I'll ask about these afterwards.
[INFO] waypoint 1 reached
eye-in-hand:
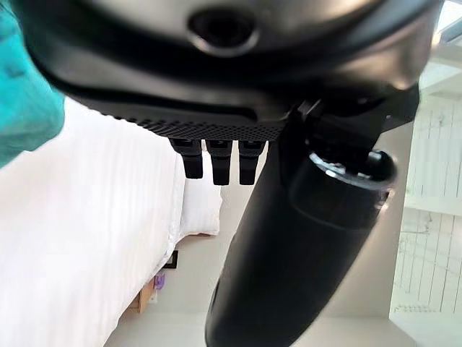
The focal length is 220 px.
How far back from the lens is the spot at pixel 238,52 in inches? 1.9 in
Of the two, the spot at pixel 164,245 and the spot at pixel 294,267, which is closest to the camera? The spot at pixel 294,267
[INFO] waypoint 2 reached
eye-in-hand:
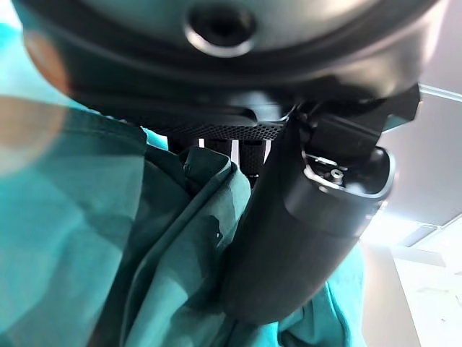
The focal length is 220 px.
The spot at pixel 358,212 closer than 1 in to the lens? No
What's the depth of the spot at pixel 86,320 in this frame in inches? 2.5 in
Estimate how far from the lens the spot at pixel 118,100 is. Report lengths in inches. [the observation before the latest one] 2.4 in
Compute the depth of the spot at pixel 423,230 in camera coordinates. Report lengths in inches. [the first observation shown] 69.8 in
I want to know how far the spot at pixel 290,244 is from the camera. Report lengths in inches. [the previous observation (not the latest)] 2.9 in
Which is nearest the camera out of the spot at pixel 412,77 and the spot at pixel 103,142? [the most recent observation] The spot at pixel 412,77
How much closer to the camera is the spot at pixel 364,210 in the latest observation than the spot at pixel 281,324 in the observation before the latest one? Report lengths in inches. 1.0 in
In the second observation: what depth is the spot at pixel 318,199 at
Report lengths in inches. 2.5 in
